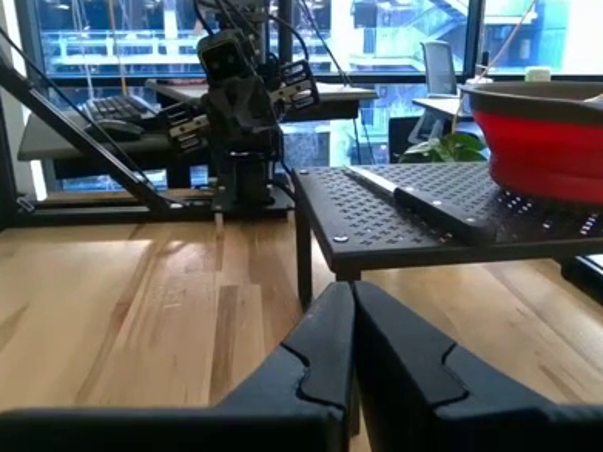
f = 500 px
- Tell me how far into the scene the point at (x=340, y=259) sits, measured from the camera. Give it in inches.
- That's 11.5 inches.
- Which has the larger distance to the camera, the point at (x=293, y=347) or the point at (x=440, y=73)?
- The point at (x=440, y=73) is further away.
- quick q: the point at (x=236, y=105) under 10 inches from the cam?
- No.
- How far are the point at (x=293, y=347) and the point at (x=236, y=105) from each other, in inches?
- Roughly 19.8 inches.
